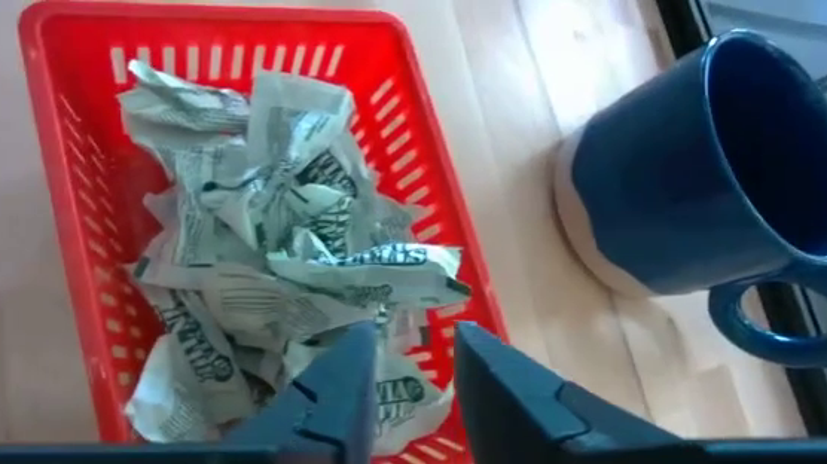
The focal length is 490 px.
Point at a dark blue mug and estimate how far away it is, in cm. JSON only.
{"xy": [704, 180], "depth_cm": 18.1}
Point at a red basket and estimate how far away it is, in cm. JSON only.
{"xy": [208, 43], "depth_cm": 14.7}
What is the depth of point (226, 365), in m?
0.15
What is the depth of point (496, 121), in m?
0.25
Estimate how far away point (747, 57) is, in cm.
21.3
